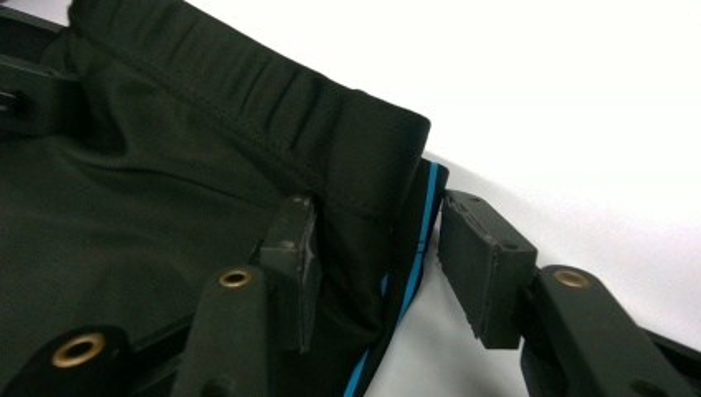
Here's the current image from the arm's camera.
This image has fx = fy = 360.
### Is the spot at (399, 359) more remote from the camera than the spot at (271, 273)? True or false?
true

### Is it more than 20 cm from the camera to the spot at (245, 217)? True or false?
false

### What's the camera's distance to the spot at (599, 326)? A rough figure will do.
approximately 6 cm

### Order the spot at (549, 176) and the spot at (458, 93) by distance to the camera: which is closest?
the spot at (549, 176)

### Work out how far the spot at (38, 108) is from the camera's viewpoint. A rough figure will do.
approximately 17 cm

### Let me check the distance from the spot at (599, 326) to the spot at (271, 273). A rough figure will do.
approximately 6 cm

